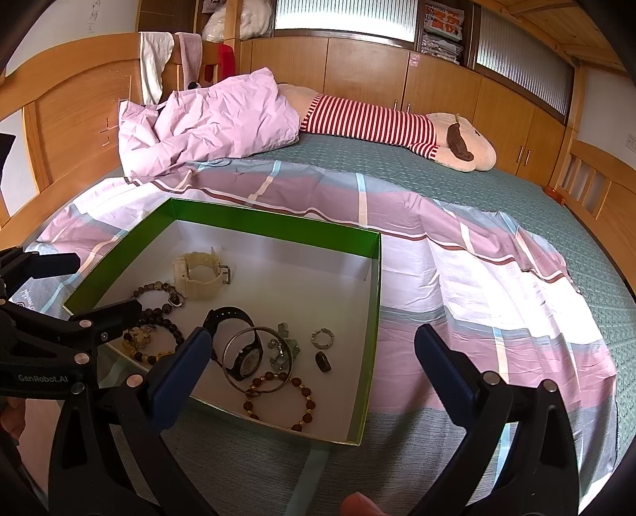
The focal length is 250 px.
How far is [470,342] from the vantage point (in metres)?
0.23

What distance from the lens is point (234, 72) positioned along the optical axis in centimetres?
89.9

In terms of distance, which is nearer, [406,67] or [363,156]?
[363,156]

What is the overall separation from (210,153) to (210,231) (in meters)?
0.37

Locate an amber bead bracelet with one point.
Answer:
(282,401)

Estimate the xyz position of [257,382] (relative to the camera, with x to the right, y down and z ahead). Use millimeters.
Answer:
(-49, 107, 189)

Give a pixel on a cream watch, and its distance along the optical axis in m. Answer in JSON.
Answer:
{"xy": [198, 274], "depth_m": 0.268}

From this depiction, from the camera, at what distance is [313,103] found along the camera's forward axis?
825 millimetres

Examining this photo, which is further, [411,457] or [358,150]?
[358,150]

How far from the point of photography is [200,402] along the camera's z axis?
11.7cm

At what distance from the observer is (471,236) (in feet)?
1.27

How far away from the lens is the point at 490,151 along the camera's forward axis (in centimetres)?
75.7

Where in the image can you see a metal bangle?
(258, 359)

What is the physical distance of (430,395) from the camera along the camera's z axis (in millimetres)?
172

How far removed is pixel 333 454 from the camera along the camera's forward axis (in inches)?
5.84

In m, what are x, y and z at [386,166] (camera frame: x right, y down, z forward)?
(0.210, -0.267, 0.655)

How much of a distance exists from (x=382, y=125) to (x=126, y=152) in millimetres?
871

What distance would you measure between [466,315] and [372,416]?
0.583 ft

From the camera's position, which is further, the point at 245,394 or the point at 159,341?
the point at 159,341

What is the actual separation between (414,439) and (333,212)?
357 mm

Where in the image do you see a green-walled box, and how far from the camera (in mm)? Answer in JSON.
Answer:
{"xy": [278, 224], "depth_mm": 274}
